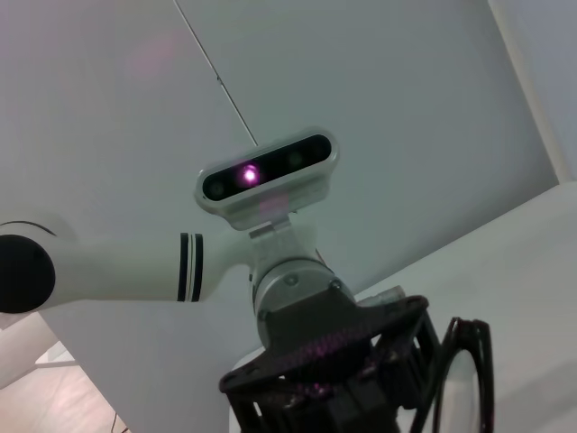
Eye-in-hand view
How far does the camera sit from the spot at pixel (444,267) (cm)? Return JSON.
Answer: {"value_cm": 78.5}
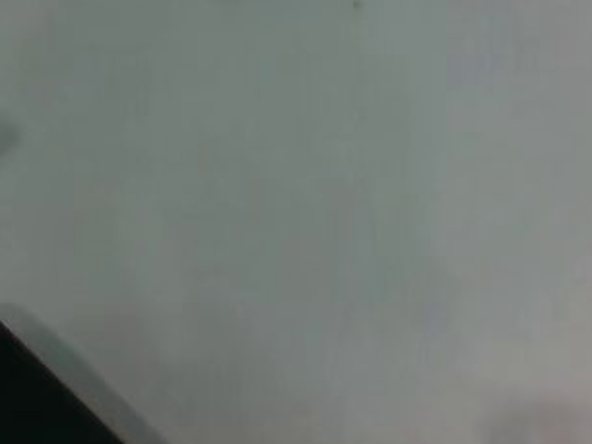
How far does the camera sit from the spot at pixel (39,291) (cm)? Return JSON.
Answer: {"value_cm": 29.2}
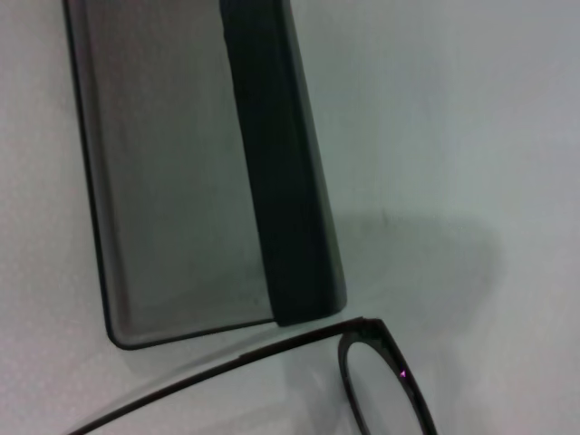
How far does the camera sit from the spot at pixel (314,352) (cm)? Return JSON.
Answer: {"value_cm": 23.2}
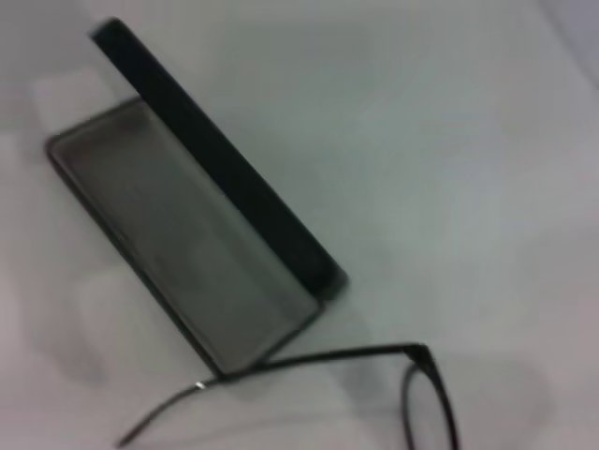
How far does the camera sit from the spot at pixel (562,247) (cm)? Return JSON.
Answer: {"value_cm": 37.5}
